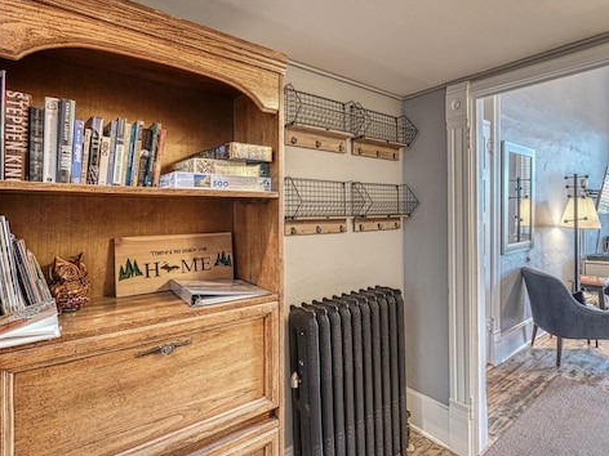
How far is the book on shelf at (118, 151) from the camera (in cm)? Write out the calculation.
Opposite edges: (118, 117), (115, 185)
True span: about 21.2 cm
Span in the image = sqrt((118 - 115)^2 + (185 - 117)^2) = 68 px
Focal length: about 350 px
Depth = focal length * true span / span in the image = 350 * 21.2 / 68 = 109.1 cm
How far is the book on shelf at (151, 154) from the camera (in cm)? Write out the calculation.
Opposite edges: (153, 122), (145, 187)
True span: about 22.1 cm
Span in the image = sqrt((153 - 145)^2 + (187 - 122)^2) = 65 px
Depth = focal length * true span / span in the image = 350 * 22.1 / 65 = 119.0 cm
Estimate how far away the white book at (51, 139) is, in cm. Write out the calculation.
Opposite edges: (51, 97), (48, 182)
True span: about 23.5 cm
Span in the image = sqrt((51 - 48)^2 + (182 - 97)^2) = 85 px
Depth = focal length * true span / span in the image = 350 * 23.5 / 85 = 96.8 cm
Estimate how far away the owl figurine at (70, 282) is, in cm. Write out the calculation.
Opposite edges: (68, 257), (68, 311)
True span: about 17.3 cm
Span in the image = 311 - 257 = 54 px
Depth = focal length * true span / span in the image = 350 * 17.3 / 54 = 112.1 cm
